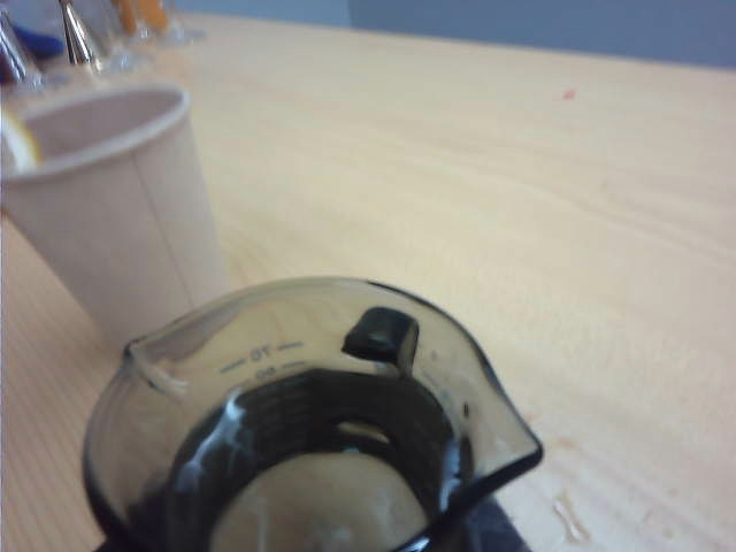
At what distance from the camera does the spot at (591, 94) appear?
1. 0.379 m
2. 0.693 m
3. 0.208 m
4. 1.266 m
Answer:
1.
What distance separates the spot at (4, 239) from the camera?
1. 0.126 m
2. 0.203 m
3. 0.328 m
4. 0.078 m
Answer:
3.
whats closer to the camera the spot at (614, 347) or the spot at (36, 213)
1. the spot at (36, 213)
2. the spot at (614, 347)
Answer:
1.
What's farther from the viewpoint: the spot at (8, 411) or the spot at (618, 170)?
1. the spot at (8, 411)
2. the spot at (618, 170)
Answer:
2.
